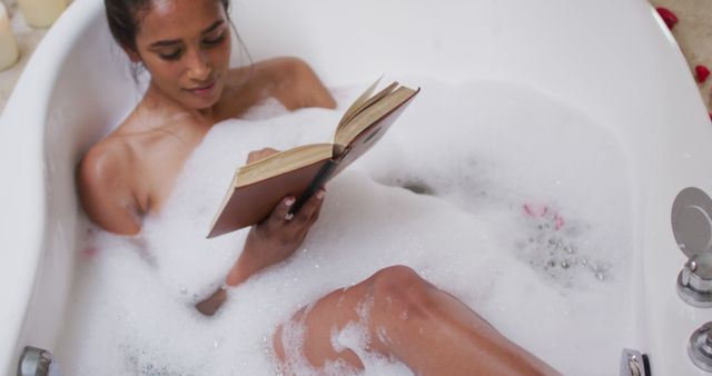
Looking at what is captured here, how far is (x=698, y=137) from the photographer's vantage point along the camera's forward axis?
1121 mm

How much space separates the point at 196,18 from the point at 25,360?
1.78 feet

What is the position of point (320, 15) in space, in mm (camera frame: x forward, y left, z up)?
(1640, 71, 351)

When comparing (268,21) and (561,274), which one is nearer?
(561,274)

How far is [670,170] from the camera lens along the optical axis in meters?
1.14

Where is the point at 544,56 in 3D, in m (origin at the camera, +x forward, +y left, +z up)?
(1.59, -0.37, 0.26)

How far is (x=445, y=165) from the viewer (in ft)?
5.02

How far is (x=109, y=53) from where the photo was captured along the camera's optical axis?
55.1 inches

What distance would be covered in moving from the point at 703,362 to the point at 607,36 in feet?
2.45

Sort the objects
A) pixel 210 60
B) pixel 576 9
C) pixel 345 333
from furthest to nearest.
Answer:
pixel 576 9 > pixel 210 60 > pixel 345 333

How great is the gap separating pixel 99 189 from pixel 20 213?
0.62ft

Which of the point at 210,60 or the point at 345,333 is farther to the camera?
the point at 210,60

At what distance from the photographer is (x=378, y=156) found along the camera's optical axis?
152cm

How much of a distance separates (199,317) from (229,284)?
7cm

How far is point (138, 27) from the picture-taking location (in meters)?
1.21

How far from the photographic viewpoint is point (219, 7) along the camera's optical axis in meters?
1.23

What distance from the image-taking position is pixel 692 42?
68.2 inches

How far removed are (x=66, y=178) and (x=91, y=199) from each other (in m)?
0.05

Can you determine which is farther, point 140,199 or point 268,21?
point 268,21

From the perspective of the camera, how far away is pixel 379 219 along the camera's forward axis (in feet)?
4.46

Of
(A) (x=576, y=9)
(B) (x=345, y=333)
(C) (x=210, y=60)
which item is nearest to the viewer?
(B) (x=345, y=333)

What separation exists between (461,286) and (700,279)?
0.40 meters

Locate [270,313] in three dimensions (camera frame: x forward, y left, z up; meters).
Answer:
(1.22, 0.13, -0.19)
